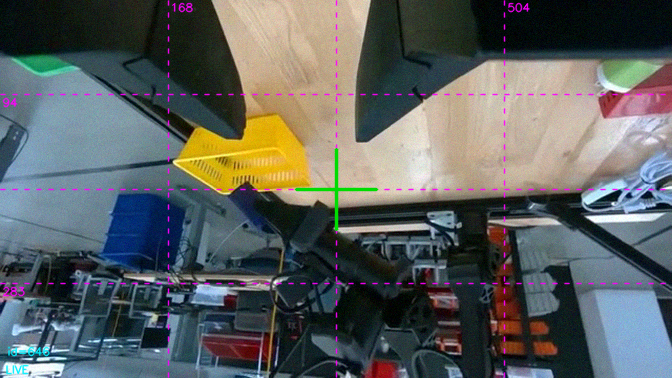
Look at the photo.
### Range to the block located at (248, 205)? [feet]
1.5

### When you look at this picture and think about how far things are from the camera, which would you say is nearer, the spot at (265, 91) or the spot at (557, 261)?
spot at (265, 91)

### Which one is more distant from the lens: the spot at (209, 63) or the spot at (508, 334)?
spot at (508, 334)

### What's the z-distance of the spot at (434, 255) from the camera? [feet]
7.2

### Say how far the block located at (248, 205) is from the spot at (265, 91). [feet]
0.5

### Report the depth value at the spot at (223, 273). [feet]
8.0

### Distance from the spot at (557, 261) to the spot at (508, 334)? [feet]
5.4

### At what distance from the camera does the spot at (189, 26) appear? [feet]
0.2

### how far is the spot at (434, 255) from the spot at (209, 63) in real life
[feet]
7.5

